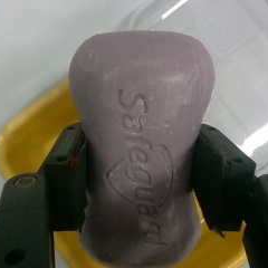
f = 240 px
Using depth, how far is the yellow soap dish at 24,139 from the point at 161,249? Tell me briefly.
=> About 0.092 meters, straight-line.
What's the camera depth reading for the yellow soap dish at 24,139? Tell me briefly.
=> Depth: 0.132 meters.
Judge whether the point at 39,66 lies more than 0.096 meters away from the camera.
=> yes
